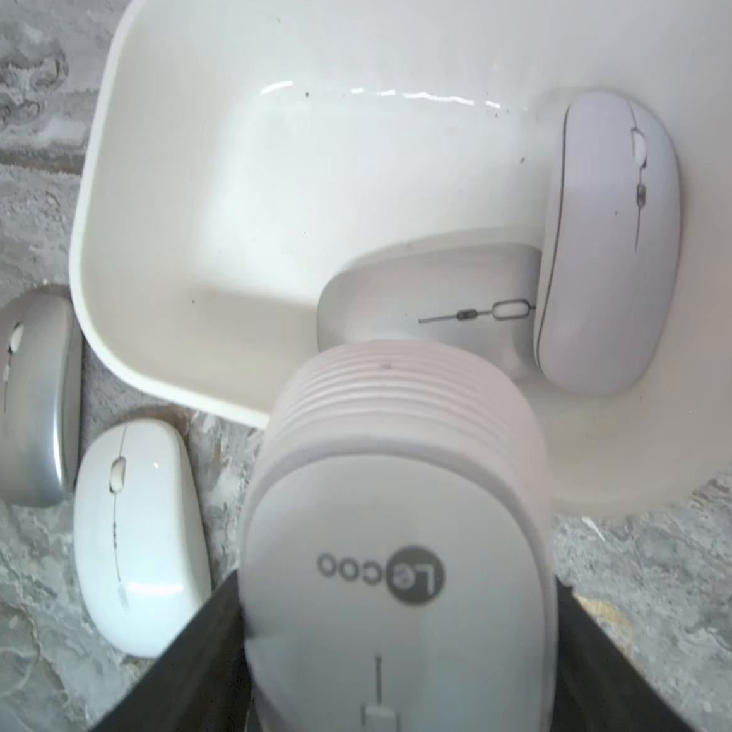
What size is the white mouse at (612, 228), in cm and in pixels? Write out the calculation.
True size ≈ 11.4 cm
Edges: (592, 395), (629, 100)
Size in the image = √((629 − 592)² + (395 − 100)²) = 297 px
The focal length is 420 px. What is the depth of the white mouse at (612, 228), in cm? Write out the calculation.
Distance = focal length × true size / size in the image = 420 × 11.4 / 297 = 16.1 cm
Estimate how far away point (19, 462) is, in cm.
22.7
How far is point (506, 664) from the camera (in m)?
0.070
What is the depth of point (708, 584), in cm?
18.0
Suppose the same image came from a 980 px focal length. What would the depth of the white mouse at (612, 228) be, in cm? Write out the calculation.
Distance = focal length × true size / size in the image = 980 × 11.4 / 297 = 37.6 cm
